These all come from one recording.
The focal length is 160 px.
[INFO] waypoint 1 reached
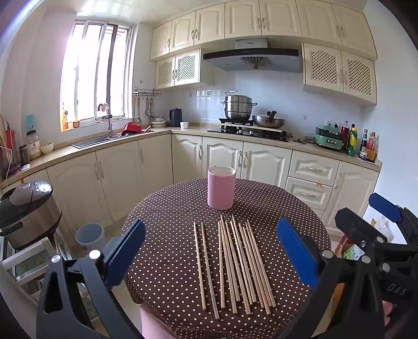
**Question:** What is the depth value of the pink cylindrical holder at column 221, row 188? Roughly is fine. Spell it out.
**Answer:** Forty-five centimetres.

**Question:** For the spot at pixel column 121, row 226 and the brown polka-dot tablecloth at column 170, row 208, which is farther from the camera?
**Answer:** The spot at pixel column 121, row 226.

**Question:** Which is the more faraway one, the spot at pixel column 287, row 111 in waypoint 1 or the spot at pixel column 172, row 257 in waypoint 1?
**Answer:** The spot at pixel column 287, row 111 in waypoint 1.

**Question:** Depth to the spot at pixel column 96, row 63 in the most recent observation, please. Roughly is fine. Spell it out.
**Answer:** One hundred sixteen centimetres.

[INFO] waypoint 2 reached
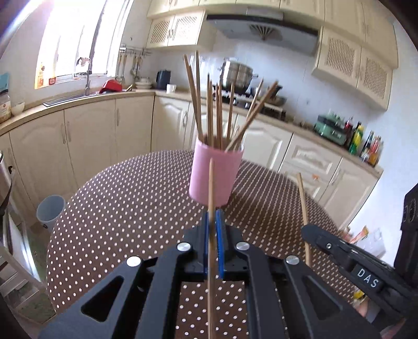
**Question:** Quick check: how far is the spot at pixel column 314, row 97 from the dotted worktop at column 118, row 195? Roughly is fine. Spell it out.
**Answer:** One hundred sixty-eight centimetres.

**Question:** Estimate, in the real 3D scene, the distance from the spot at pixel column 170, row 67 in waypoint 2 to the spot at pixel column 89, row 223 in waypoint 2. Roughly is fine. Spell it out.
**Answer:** Two hundred twelve centimetres.

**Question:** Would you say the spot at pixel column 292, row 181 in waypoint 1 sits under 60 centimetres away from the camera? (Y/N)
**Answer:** N.

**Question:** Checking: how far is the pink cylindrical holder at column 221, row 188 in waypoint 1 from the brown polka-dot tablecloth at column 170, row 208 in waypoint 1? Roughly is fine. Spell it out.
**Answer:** Seventeen centimetres.

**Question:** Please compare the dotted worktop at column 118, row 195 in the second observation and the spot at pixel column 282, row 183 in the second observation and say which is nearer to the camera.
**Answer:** The dotted worktop at column 118, row 195 in the second observation.

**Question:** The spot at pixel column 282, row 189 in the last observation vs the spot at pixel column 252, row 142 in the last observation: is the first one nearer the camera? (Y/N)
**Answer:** Y.

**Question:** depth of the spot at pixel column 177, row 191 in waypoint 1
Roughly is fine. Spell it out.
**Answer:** Fifty-seven centimetres.

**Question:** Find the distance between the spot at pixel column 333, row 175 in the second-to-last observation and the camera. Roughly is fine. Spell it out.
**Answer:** Ninety-nine centimetres.

